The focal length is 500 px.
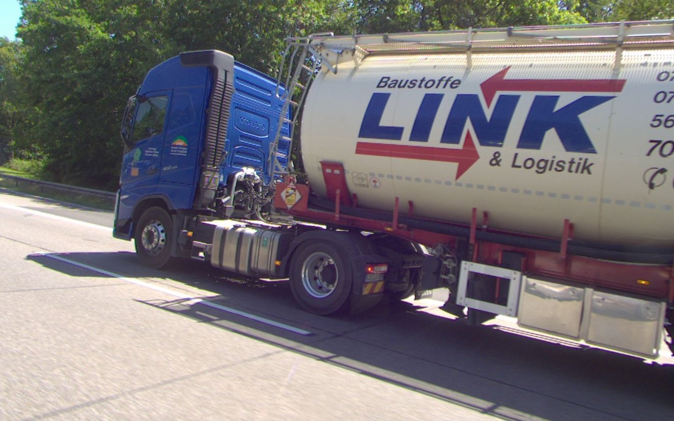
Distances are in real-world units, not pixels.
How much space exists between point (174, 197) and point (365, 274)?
3750 millimetres

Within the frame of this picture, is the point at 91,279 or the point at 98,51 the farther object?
the point at 98,51

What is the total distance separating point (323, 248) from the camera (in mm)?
6908

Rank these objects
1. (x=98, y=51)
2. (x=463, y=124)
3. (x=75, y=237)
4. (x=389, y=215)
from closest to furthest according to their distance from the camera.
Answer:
(x=463, y=124), (x=389, y=215), (x=75, y=237), (x=98, y=51)

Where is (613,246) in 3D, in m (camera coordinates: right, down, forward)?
(3.09, 0.39, 5.46)

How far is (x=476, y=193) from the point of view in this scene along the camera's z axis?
5.96 meters

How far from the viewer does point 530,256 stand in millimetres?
5817

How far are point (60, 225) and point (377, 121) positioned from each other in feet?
37.0

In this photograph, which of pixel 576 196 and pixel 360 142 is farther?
pixel 360 142

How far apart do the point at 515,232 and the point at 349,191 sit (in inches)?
112

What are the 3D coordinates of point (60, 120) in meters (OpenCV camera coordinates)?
(-15.99, -5.02, 29.81)

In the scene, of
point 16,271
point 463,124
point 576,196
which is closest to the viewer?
point 576,196

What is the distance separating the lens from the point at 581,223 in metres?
5.45

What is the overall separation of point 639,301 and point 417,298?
244cm

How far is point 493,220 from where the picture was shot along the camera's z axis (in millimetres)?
6110

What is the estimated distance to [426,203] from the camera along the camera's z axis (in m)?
6.48

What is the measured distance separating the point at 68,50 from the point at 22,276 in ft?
106

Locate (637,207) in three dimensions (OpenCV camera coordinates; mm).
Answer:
(3083, -33, 4984)

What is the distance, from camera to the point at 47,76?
30.7m

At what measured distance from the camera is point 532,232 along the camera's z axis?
5.92 meters

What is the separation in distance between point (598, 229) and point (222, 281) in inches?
229

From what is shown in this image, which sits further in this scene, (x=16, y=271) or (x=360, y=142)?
(x=16, y=271)

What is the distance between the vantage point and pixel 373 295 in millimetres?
6710
